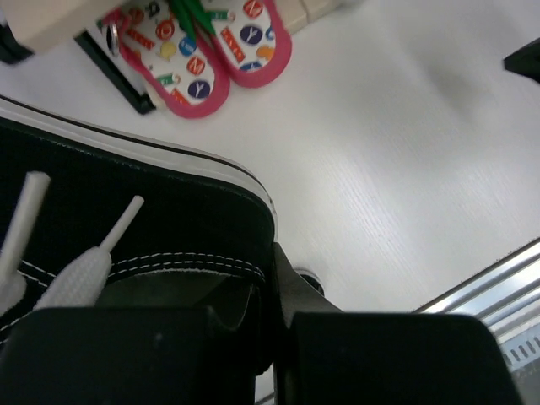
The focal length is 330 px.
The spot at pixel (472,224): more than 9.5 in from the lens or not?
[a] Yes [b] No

a

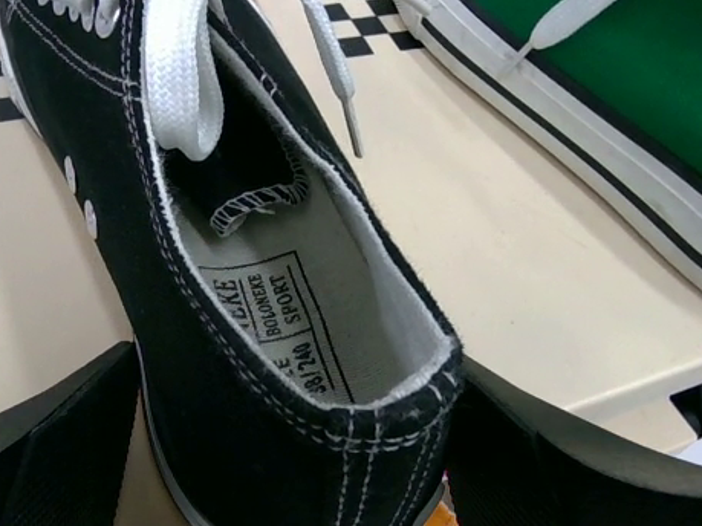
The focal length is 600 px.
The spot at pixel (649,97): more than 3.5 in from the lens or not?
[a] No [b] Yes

b

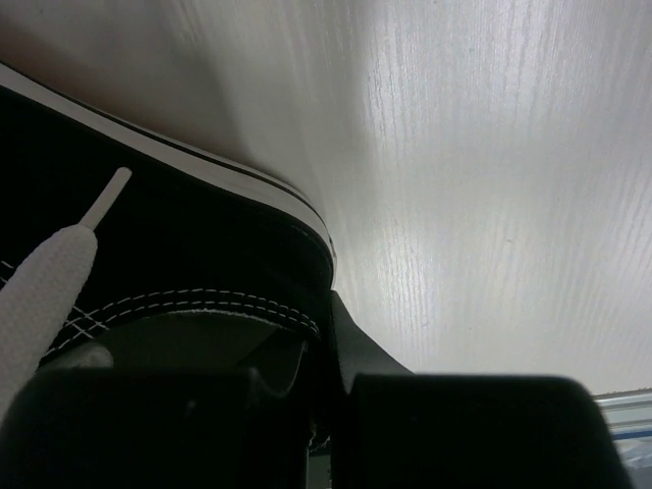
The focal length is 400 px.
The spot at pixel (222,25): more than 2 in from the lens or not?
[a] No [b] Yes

b

